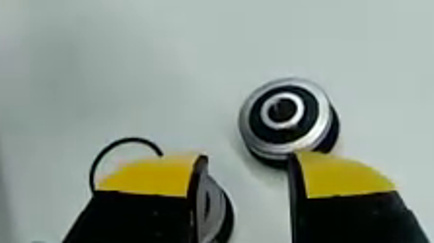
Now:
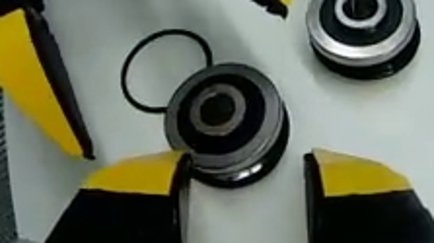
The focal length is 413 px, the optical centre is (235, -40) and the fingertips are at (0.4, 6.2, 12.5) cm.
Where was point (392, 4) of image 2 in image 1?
[309, 105]
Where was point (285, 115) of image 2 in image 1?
[228, 203]
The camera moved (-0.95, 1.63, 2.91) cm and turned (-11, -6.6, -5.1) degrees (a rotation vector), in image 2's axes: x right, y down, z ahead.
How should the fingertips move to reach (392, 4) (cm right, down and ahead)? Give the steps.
Same point in image 1: (309, 105)
Lens distortion: too large to triangulate
Estimated depth ≈ 14.3 cm
Right of the camera ≈ 5.7 cm
Down from the camera ≈ 1.6 cm
From the fingertips = (right, down, depth) - fingertips = (5.7, 1.6, 14.3) - (0.4, 6.2, 12.5) = (5.3, -4.6, 1.8) cm
Would the fingertips close on that exact spot? no
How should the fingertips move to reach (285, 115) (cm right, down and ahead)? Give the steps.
Same point in image 1: (228, 203)
Lens distortion: too large to triangulate
Estimated depth ≈ 13.2 cm
Right of the camera ≈ 1.7 cm
Down from the camera ≈ 5.2 cm
From the fingertips = (right, down, depth) - fingertips = (1.7, 5.2, 13.2) - (0.4, 6.2, 12.5) = (1.3, -1.0, 0.7) cm
Would the fingertips close on that exact spot? maybe
